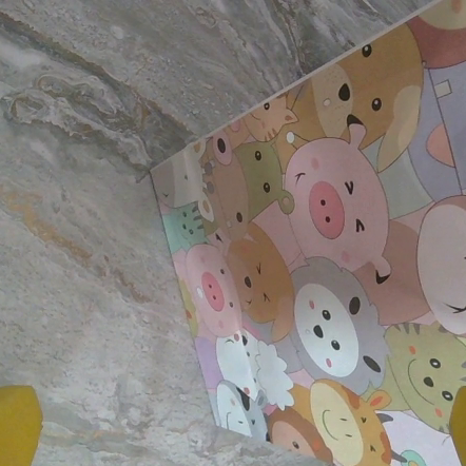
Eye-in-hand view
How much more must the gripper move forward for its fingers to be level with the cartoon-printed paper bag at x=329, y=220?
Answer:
0.113m.
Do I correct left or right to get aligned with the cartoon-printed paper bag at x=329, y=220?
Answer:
Right.
